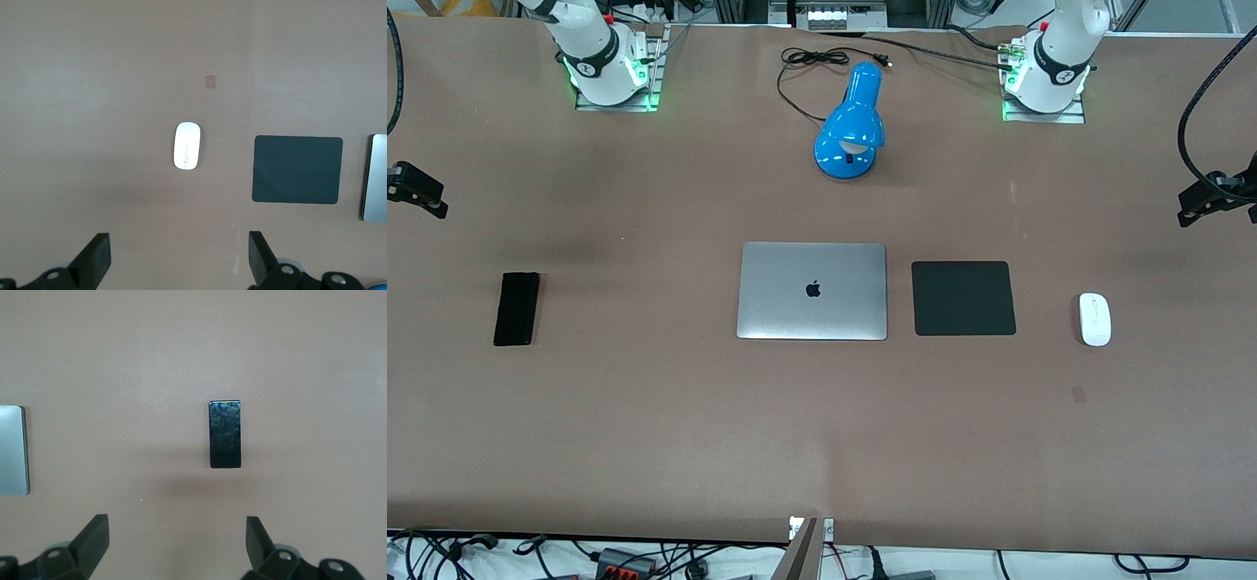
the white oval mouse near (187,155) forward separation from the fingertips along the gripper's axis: 0.394 m
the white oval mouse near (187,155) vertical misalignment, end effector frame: Up by 0.010 m
